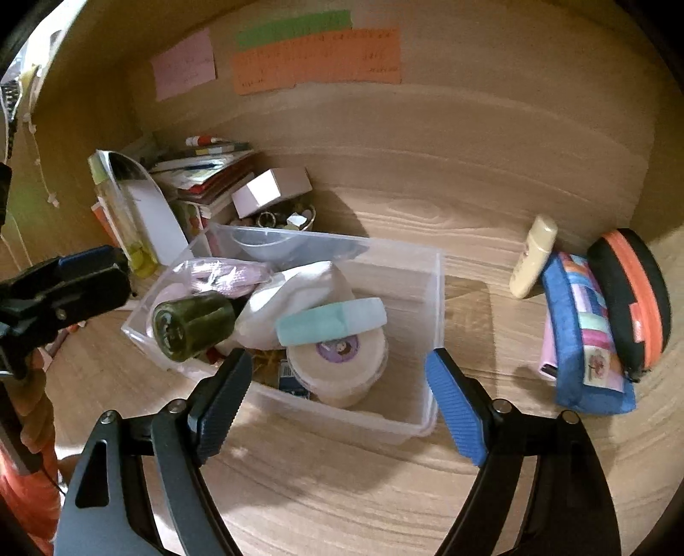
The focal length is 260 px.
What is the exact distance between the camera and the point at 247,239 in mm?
275

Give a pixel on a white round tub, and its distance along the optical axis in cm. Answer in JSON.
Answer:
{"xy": [342, 372], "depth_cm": 15.7}

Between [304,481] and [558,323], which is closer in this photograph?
[304,481]

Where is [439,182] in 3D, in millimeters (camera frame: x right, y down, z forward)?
(111, -112, 261)

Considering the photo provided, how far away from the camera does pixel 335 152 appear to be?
28.0 cm

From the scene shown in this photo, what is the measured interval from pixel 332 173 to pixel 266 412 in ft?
0.885

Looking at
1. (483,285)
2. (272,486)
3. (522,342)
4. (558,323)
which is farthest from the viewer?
(483,285)

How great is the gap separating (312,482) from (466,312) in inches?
8.67

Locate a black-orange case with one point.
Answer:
(633, 295)

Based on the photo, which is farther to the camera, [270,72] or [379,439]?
[270,72]

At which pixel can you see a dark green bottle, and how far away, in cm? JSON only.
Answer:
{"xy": [193, 325], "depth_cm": 14.4}

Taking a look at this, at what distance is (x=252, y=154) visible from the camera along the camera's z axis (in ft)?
0.982

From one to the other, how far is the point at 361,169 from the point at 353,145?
3.1cm

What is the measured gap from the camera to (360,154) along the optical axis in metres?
0.272

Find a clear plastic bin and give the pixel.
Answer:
(411, 424)

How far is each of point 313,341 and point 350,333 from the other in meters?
0.024

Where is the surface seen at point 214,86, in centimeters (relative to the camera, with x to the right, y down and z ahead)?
(-16.6, -26.6, 25.1)

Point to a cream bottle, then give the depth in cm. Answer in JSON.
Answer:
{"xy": [535, 257], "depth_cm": 21.7}

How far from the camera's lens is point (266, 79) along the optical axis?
23.4cm

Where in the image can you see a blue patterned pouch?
(586, 338)

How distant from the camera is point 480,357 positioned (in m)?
0.218

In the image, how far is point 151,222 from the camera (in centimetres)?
29.6

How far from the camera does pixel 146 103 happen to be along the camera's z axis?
0.286 metres
